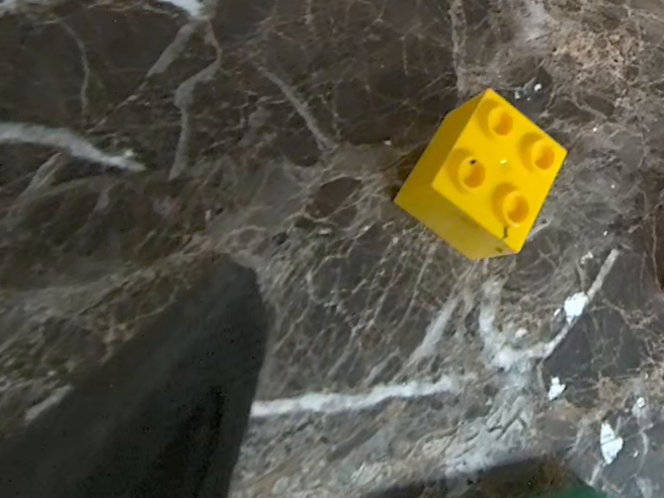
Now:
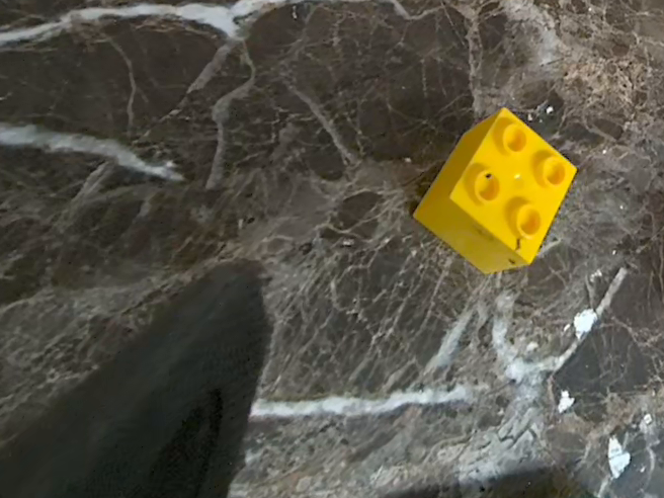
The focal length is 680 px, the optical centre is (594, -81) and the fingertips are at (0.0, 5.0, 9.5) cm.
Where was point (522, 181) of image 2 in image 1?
[509, 166]
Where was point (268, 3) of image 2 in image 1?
out of view
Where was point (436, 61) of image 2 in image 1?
[417, 38]
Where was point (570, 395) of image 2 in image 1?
[561, 381]
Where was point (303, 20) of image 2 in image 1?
out of view
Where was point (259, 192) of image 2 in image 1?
[227, 181]
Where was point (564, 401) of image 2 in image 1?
[554, 388]
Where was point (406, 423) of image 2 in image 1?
[389, 417]
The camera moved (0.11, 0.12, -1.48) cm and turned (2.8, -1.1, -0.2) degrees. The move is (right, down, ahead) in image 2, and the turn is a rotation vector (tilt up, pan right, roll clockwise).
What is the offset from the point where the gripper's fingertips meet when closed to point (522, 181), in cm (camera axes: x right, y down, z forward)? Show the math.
In image 1: (509, 166)
Lens distortion: small, but non-square pixels can throw off triangulation
Depth by eye ≈ 21.0 cm
Right of the camera ≈ -2.2 cm
Down from the camera ≈ 7.6 cm
Offset = (right, down, depth) - fingertips = (-2.2, 7.6, 21.0) - (0.0, 5.0, 9.5) = (-2.2, 2.6, 11.5) cm
Between the fingers? no
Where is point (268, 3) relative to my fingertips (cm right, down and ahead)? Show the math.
In image 1: out of view, so can't triangulate
Depth by eye ≈ 23.2 cm
Right of the camera ≈ -11.1 cm
Down from the camera ≈ 2.7 cm
Offset = (right, down, depth) - fingertips = (-11.1, 2.7, 23.2) - (0.0, 5.0, 9.5) = (-11.1, -2.3, 13.7) cm
Between the fingers? no
